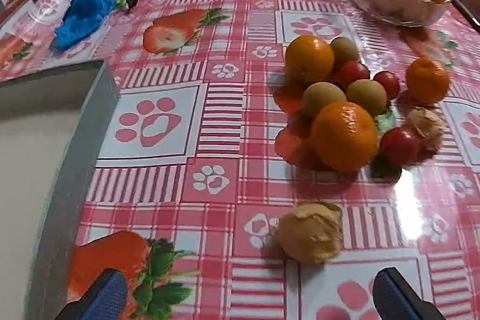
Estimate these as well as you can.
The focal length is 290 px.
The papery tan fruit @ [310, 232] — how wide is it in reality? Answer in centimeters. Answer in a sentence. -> Side to side, the width of the papery tan fruit @ [310, 232] is about 3.1 cm.
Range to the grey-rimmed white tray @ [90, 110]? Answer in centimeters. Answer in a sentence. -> Seen from the camera, the grey-rimmed white tray @ [90, 110] lies at a depth of 15.1 cm.
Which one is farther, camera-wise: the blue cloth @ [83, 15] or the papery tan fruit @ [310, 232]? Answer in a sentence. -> Of the blue cloth @ [83, 15] and the papery tan fruit @ [310, 232], the one sitting further away is the blue cloth.
